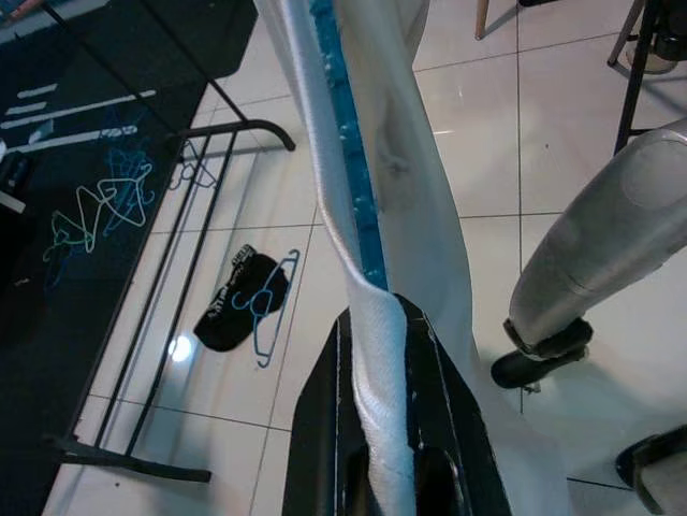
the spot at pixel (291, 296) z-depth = 111.5 centimetres.
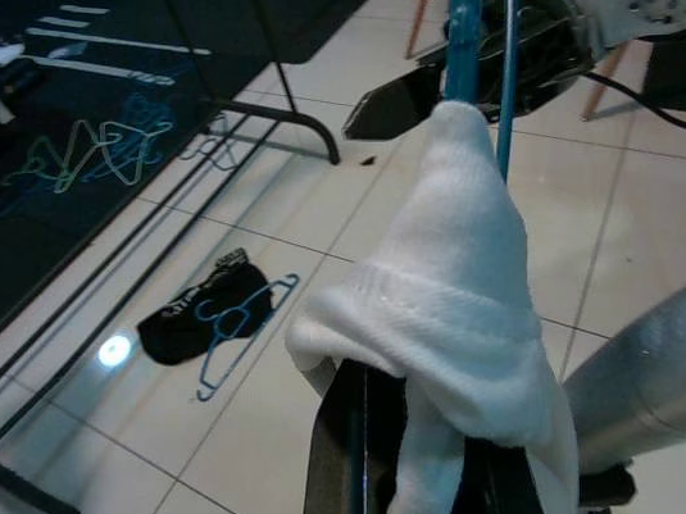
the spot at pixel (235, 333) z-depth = 107.2 centimetres.
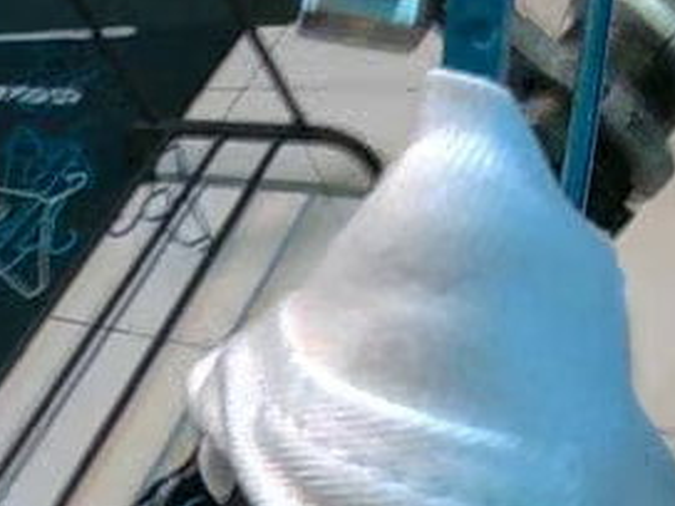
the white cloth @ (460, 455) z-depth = 6.2 centimetres.
